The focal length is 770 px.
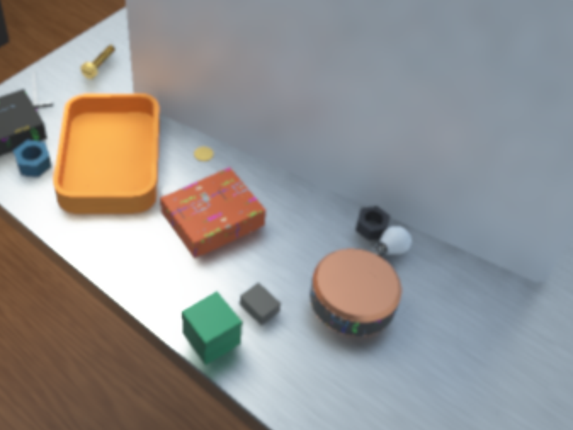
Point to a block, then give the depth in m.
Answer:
(259, 303), 0.757 m

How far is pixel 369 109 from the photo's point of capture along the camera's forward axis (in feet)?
2.530

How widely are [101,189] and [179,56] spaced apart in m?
0.175

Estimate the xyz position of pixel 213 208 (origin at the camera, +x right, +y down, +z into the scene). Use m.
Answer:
(-0.078, -0.007, 0.813)

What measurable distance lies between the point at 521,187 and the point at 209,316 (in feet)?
1.025

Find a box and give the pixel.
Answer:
[213, 211]

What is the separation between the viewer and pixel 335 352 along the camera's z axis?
751mm

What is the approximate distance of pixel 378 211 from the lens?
2.773 feet

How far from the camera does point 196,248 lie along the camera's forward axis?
0.791 metres

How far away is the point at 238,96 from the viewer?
2.779 ft

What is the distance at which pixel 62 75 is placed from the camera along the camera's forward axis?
0.969m

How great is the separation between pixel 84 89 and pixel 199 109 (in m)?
0.173

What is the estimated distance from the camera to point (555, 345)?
0.781m

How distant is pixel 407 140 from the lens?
0.776 meters

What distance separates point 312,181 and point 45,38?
5.667ft

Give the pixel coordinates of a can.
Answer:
(354, 293)

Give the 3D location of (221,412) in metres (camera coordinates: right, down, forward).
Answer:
(-0.136, 0.407, 1.605)
